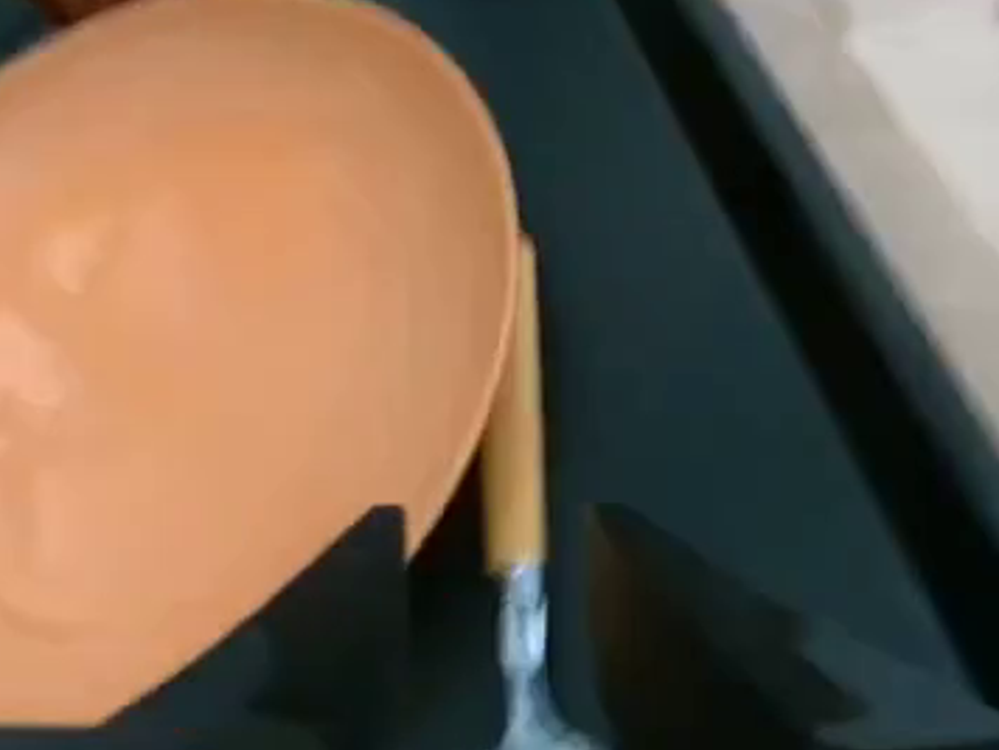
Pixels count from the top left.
Q: How far forward, along the gripper's axis, is the spoon at (517, 610) from the tips of the jaws? Answer in inches. Round it.
A: 4 inches
Q: From what the wrist cam shows, up or down to be dead-on the spoon at (517, 610)?
A: down
Q: On which side, left or right, of the fingers is the spoon at (517, 610)?
A: right
